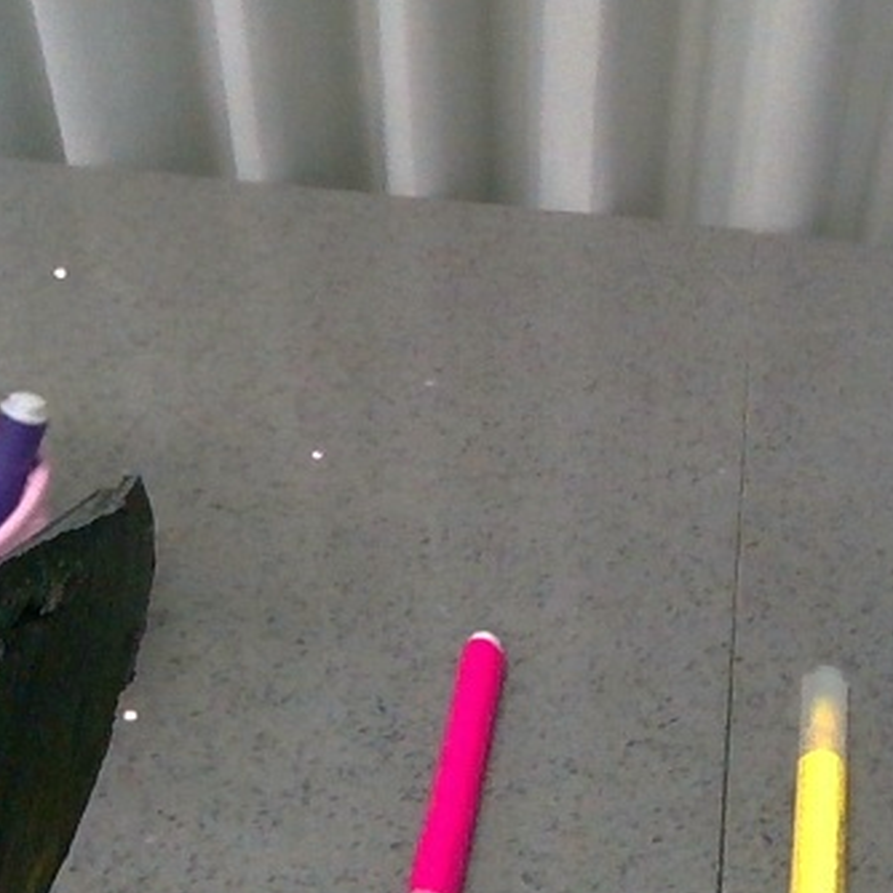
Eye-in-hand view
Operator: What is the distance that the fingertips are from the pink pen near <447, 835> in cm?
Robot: That's about 26.0 cm.
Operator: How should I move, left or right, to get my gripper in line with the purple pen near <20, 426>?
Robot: Easy: left.
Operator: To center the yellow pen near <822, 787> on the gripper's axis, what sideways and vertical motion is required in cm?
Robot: 9.2 cm right and 22.5 cm down to line up with the yellow pen near <822, 787>.
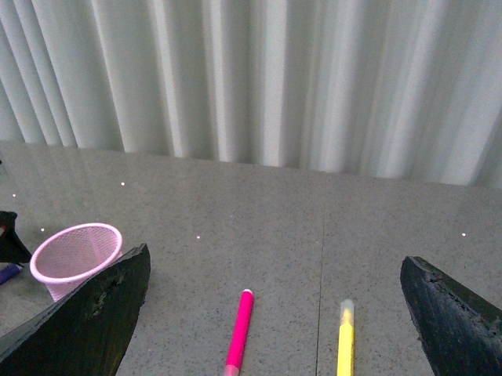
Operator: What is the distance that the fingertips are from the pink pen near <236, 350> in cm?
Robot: That's about 26.0 cm.
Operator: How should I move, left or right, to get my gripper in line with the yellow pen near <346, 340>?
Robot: Easy: right.
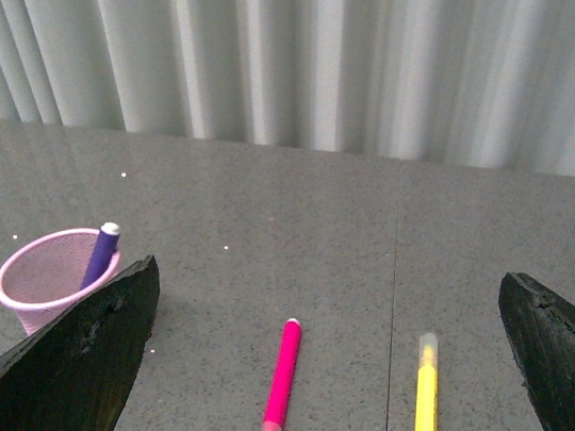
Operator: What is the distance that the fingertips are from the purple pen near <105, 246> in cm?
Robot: That's about 26.9 cm.
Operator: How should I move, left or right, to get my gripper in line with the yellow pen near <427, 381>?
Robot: Easy: right.
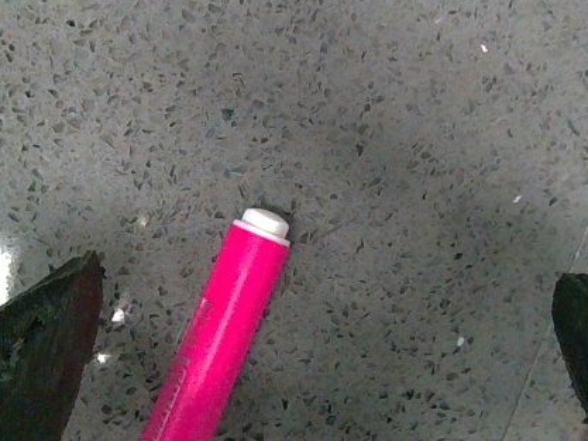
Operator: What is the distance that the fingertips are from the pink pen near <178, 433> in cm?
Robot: That's about 5.1 cm.
